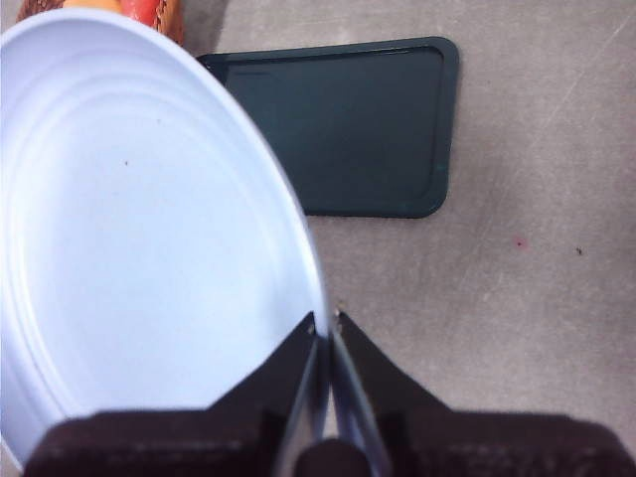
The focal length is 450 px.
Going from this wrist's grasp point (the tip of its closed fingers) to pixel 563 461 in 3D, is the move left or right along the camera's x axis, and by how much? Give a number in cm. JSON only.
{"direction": "right", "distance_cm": 2.7}

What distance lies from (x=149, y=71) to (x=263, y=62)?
1.036 ft

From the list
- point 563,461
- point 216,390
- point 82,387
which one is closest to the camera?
point 563,461

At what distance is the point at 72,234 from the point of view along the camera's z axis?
0.600 feet

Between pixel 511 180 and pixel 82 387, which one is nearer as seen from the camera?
pixel 82 387

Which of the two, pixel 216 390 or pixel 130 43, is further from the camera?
pixel 216 390

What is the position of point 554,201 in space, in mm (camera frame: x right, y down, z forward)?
(163, -26, 322)

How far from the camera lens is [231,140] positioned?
0.143m

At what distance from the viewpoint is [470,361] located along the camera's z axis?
302 millimetres

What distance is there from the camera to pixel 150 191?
0.164 metres

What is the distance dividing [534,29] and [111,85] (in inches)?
13.68

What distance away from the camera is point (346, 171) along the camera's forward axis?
0.374 m

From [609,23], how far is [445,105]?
0.465 feet

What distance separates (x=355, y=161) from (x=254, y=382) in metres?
0.303

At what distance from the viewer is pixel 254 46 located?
45.5cm

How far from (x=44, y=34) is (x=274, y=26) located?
1.131 ft

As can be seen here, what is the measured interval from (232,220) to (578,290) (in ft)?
0.822

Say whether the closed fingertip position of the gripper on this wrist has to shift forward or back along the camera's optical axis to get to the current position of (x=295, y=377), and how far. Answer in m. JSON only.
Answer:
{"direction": "back", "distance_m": 0.032}

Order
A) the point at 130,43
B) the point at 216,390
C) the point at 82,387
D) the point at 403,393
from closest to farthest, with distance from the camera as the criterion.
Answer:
the point at 403,393 → the point at 130,43 → the point at 216,390 → the point at 82,387

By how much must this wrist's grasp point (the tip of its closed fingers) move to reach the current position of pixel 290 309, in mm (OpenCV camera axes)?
(-13, -6, 24)

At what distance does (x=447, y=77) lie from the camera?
0.374 m

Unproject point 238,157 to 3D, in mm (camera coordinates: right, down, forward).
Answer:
(-28, -26, 145)

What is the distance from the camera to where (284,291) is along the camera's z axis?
148 mm

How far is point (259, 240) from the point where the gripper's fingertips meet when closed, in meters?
0.046

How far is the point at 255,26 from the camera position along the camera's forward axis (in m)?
0.465

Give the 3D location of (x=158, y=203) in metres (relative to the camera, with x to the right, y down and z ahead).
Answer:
(-0.061, -0.012, 0.164)

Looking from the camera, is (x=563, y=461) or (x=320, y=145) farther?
(x=320, y=145)
